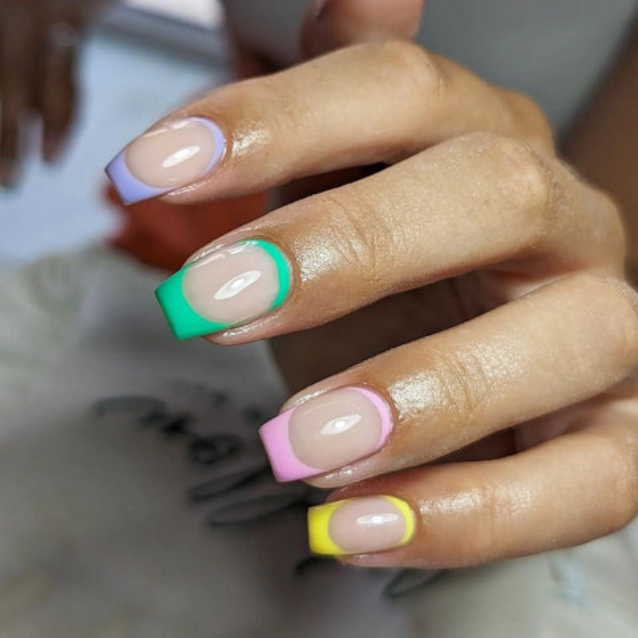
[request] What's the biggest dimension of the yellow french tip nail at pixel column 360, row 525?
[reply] 13 mm.
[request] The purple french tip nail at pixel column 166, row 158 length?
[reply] 15 mm.
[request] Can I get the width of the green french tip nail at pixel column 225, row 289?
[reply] 9 mm.
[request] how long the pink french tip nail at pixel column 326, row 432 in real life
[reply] 15 mm.
